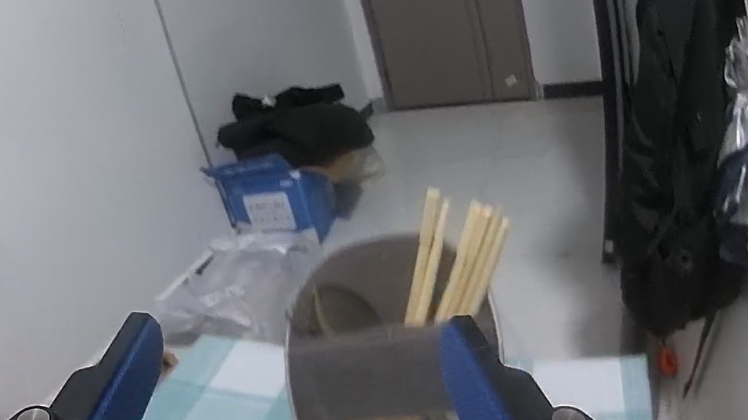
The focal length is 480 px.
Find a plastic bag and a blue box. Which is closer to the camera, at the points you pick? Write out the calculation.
Plastic bag: pixel (244, 288), depth ~ 113.6 cm
Blue box: pixel (266, 192), depth ~ 146.5 cm
Compare the depths: 113.6 < 146.5
Answer: plastic bag
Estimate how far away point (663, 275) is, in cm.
40.3
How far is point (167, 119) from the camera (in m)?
1.350
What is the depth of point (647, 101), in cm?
38.5
